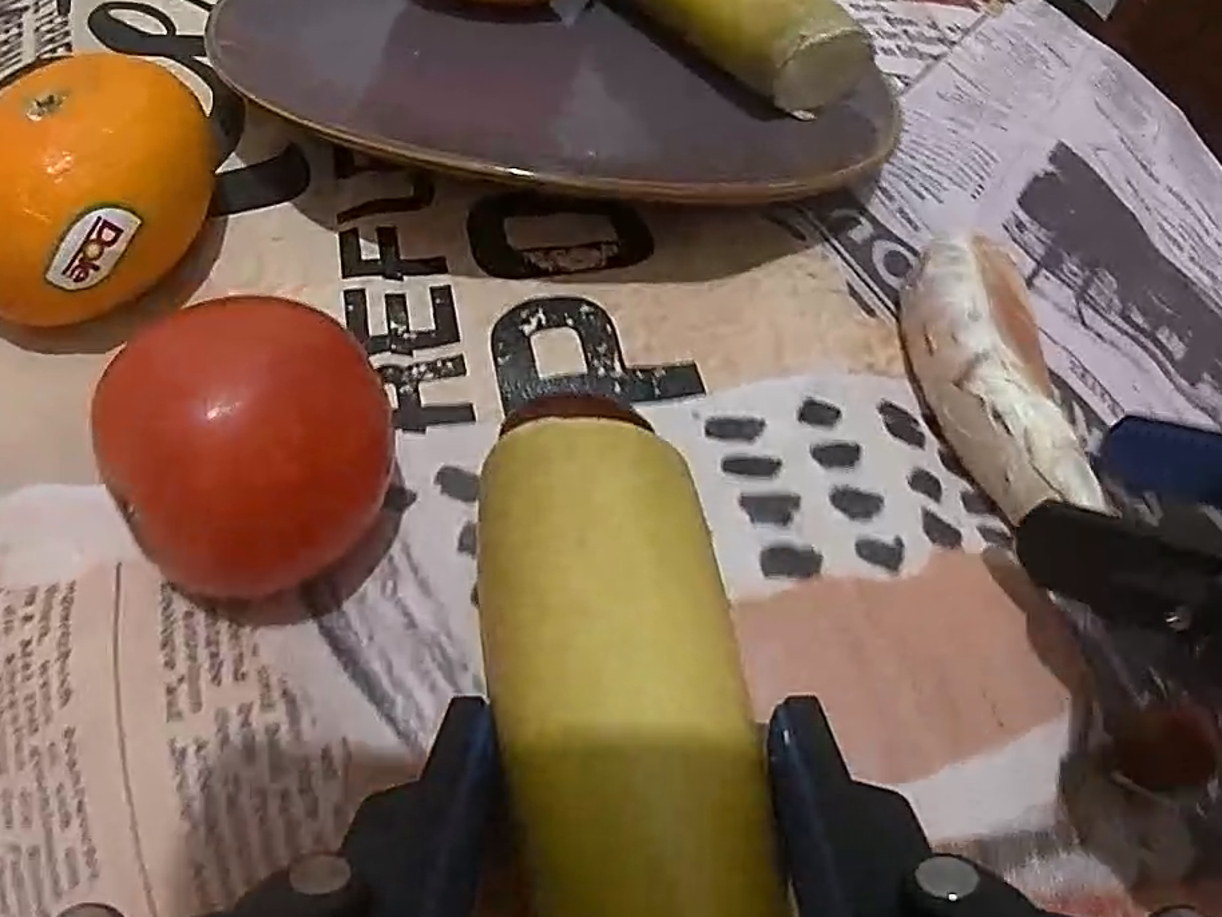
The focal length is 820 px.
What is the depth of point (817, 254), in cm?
19.1
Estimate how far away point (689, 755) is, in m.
0.10
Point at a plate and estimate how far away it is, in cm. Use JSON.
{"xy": [506, 103], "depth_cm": 19.4}
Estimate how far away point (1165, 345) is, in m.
0.22
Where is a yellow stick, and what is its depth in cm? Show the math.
Pixel: (615, 614)
Opposite edges: (516, 834), (766, 775)
Size in the image = sqrt((766 - 516)^2 + (834 - 775)^2) = 257 px
True size ≈ 3.4 cm
Depth = focal length * true size / size in the image = 820 * 3.4 / 257 = 10.8 cm
